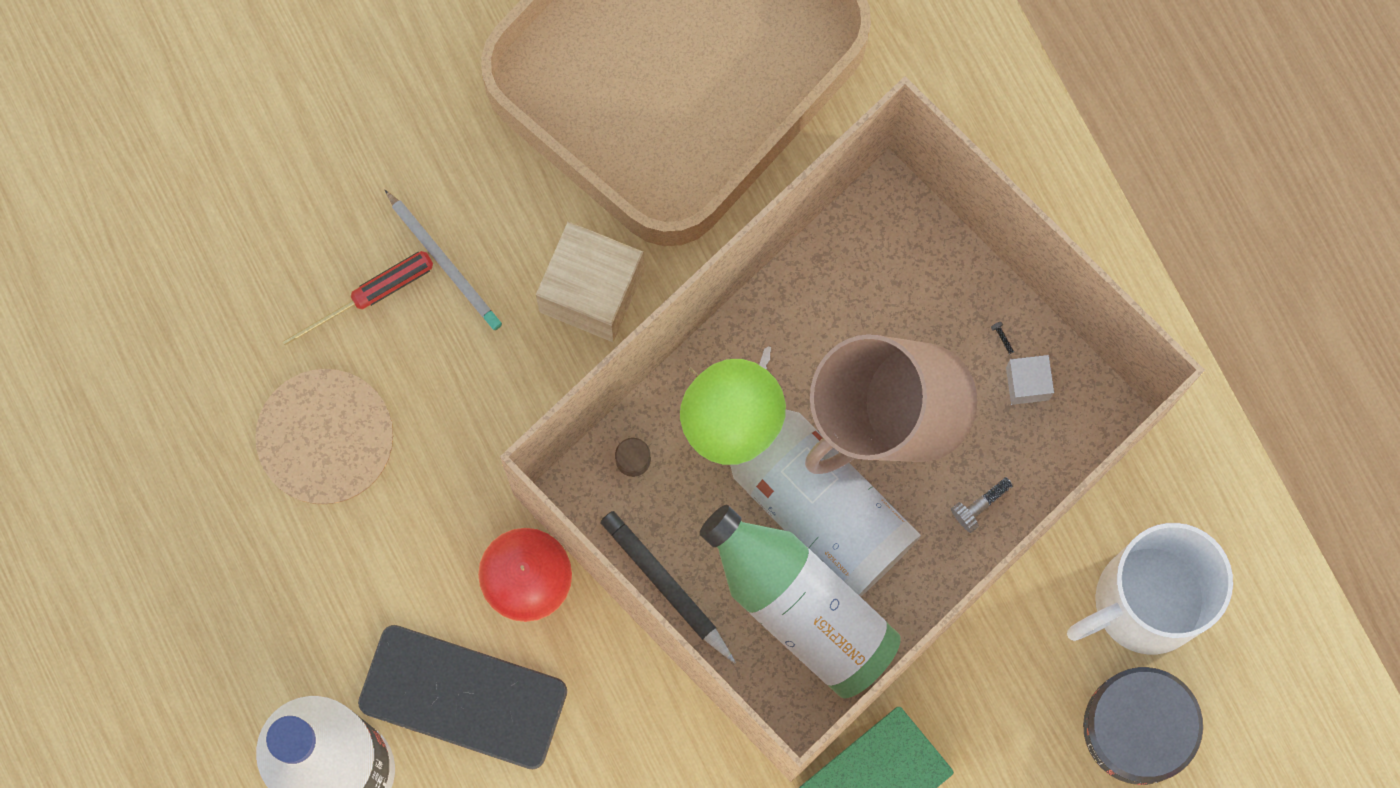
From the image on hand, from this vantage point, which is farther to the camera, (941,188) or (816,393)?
(941,188)

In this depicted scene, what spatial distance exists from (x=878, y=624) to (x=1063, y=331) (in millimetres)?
284

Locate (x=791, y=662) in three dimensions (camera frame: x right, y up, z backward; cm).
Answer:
(6.8, -20.1, -215.8)

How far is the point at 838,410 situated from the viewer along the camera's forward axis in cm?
209.1

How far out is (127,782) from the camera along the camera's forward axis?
214.2 centimetres

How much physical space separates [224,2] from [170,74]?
0.234 ft

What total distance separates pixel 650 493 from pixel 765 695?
0.575 feet

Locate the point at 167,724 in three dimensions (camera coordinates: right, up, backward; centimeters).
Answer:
(-39.7, -24.6, -215.0)

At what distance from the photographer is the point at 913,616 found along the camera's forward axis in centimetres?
216.6

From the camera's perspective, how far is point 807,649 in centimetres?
208.6

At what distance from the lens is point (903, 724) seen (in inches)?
83.27

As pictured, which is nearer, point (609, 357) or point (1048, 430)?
point (609, 357)

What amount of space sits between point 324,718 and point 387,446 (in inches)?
12.26

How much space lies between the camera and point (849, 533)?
2108 mm

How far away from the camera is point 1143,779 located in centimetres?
211.3

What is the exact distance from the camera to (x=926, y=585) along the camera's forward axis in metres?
2.170

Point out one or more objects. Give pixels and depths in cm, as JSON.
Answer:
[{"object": "bolt", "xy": [979, 505], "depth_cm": 216.5}, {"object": "phone", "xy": [463, 697], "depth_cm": 214.7}]
